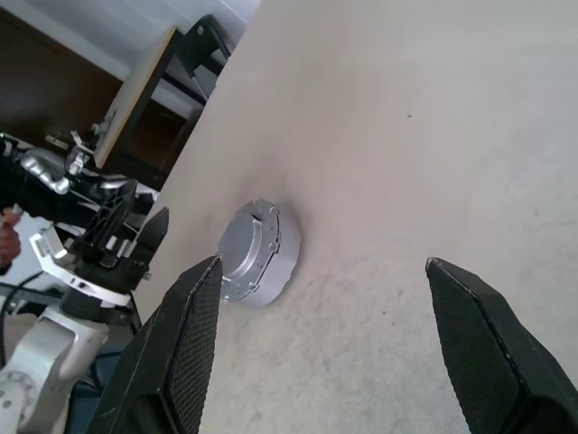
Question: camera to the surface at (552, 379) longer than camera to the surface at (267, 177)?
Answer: no

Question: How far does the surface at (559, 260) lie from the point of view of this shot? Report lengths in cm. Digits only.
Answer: 15.2

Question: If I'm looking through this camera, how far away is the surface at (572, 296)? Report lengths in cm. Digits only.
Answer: 14.4

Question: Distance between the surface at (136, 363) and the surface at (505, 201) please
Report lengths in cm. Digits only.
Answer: 18.5

